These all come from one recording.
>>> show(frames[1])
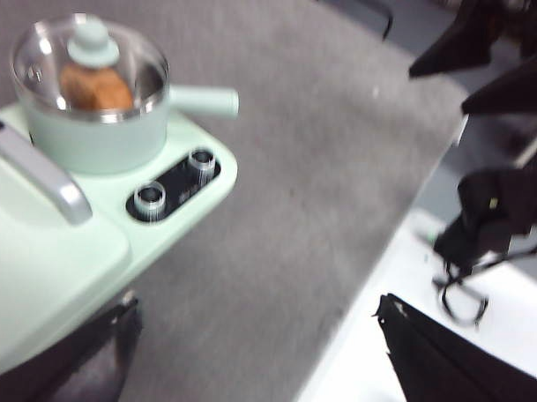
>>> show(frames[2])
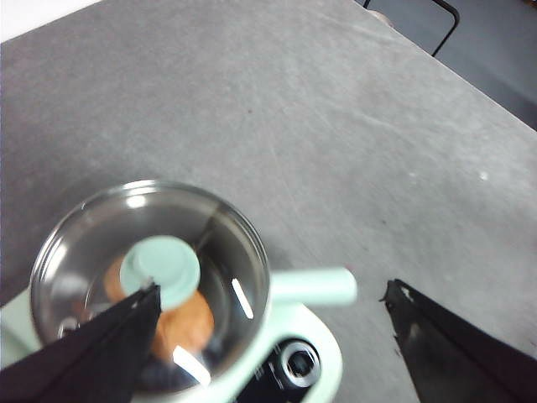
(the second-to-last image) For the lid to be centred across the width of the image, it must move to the right.
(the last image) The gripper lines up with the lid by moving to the left.
